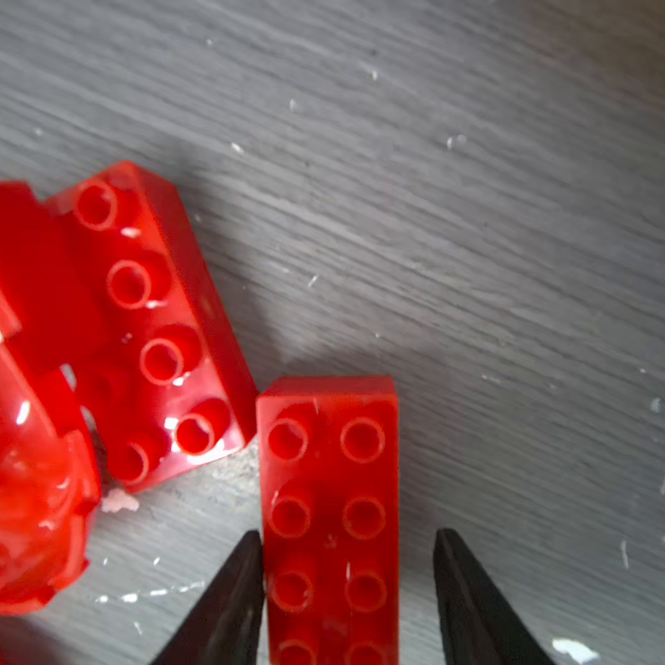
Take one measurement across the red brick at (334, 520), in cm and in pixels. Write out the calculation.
True size ≈ 2.9 cm
Edge pixels: (262, 522), (399, 520)
Size in pixels = √((399 - 262)² + (522 - 520)²) = 137 px
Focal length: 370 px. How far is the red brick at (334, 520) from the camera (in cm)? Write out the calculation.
Distance from the camera = focal length · true size / size in pixels = 370 · 2.9 / 137 = 7.8 cm
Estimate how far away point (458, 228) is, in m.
0.092
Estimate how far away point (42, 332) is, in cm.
6.6
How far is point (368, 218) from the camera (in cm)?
9.3
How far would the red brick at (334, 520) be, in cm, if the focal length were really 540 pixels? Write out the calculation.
Distance from the camera = focal length · true size / size in pixels = 540 · 2.9 / 137 = 11.4 cm
